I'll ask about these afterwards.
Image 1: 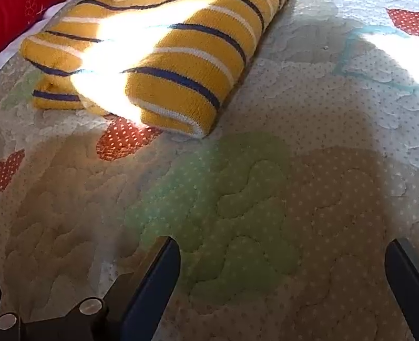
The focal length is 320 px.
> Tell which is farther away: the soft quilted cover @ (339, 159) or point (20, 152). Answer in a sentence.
Looking at the soft quilted cover @ (339, 159) and point (20, 152), the one further back is point (20, 152).
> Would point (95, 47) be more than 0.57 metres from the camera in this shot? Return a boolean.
False
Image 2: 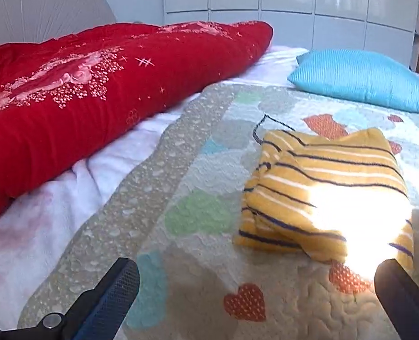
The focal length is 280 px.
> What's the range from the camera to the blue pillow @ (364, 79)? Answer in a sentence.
The distance from the camera to the blue pillow @ (364, 79) comes out to 0.613 metres.
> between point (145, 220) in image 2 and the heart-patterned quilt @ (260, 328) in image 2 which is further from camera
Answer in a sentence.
As for point (145, 220) in image 2 and the heart-patterned quilt @ (260, 328) in image 2, the farther away is point (145, 220) in image 2.
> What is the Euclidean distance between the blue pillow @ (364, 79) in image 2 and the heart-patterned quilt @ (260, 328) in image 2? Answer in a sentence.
The distance from the blue pillow @ (364, 79) in image 2 to the heart-patterned quilt @ (260, 328) in image 2 is 0.655 metres.
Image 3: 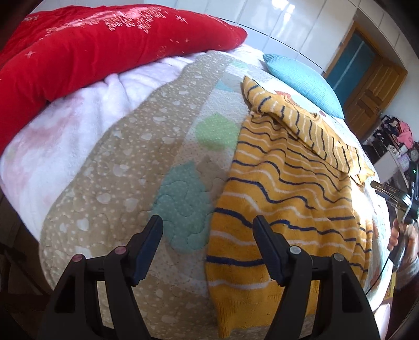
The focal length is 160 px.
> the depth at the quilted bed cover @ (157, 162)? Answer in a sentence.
The camera is separated from the quilted bed cover @ (157, 162) by 0.163 metres.
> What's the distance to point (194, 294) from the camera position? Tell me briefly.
The camera sees point (194, 294) at a depth of 0.104 metres.
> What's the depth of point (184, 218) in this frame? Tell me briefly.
Measured from the camera, point (184, 218) is 0.137 metres away.
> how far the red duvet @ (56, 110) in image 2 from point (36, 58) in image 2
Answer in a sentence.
Measured point to point, the red duvet @ (56, 110) in image 2 and point (36, 58) in image 2 are 0.440 metres apart.
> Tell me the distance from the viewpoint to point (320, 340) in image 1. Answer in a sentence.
The distance between the lens and point (320, 340) in image 1 is 0.107 metres.
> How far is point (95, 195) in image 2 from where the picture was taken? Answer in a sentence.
The distance from the camera to point (95, 195) in image 2 is 0.399 metres.
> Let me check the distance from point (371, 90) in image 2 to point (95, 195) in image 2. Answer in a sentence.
The real-world distance between point (371, 90) in image 2 and point (95, 195) in image 2 is approximately 0.670 metres.
